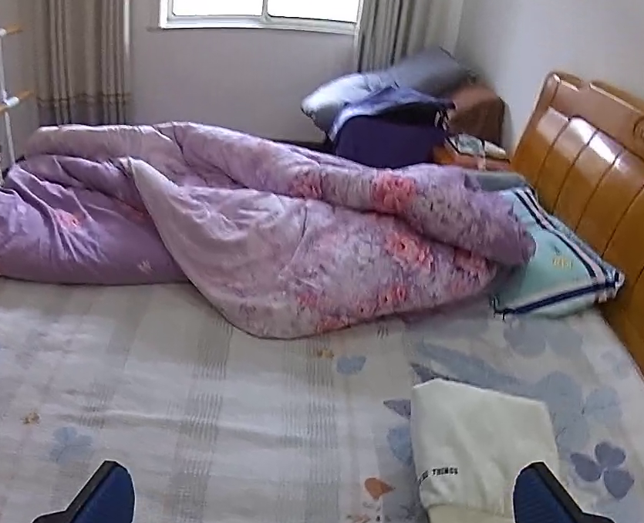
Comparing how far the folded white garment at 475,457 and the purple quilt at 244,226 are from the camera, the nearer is the folded white garment.
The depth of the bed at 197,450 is 0.79 m.
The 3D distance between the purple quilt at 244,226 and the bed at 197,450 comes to 0.59 m.
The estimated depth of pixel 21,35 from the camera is 2.78 m.
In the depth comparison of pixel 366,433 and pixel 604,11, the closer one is pixel 366,433.
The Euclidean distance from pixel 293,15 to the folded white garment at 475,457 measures 3.36 m.
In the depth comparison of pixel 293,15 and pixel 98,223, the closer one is pixel 98,223.
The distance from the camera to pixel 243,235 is 1.17 m.
